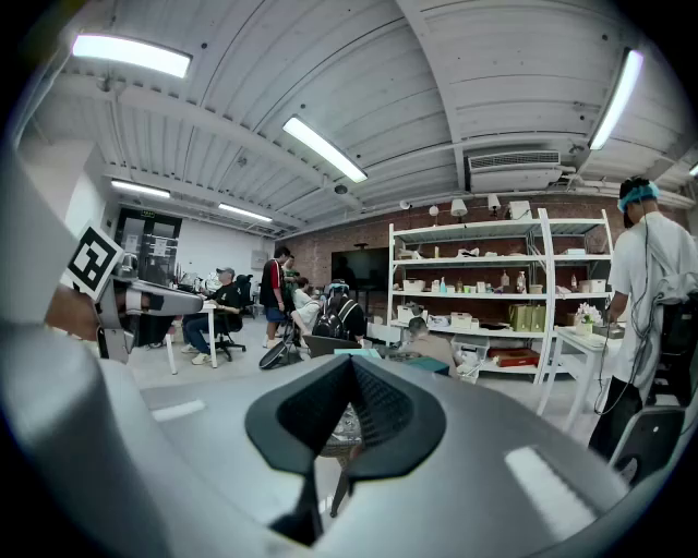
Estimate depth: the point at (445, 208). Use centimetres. 240.4 cm
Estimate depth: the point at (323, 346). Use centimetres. 120.7 cm
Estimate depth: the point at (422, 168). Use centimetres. 213.0 cm
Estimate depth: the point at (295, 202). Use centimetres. 294.2 cm
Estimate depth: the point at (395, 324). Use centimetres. 214.0 cm
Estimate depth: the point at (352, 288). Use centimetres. 277.9 cm
